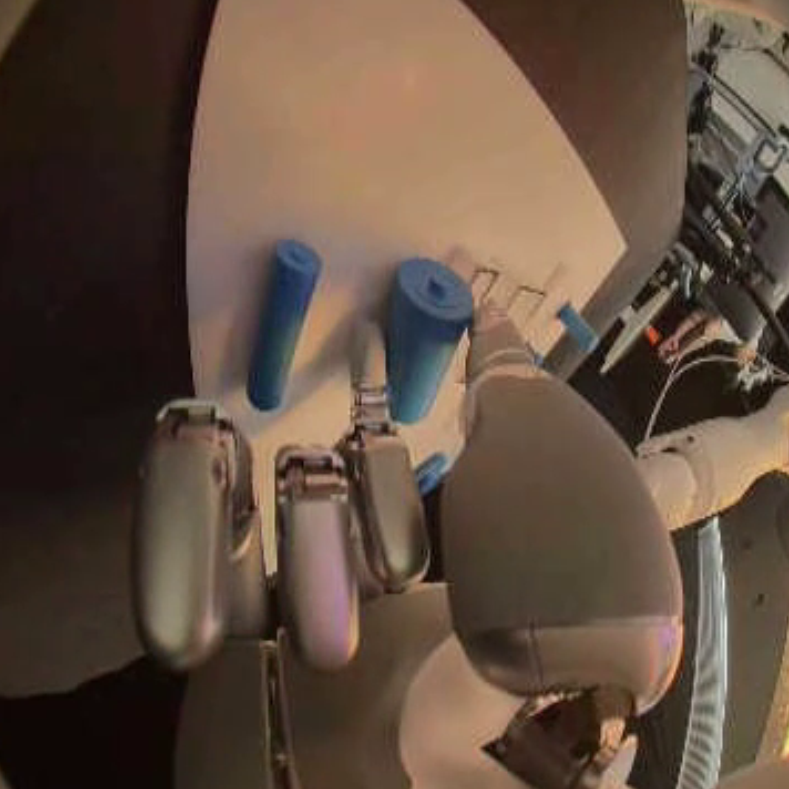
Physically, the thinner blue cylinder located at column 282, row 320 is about 5.0 centimeters in length.
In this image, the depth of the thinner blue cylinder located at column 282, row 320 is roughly 8.0 centimeters.
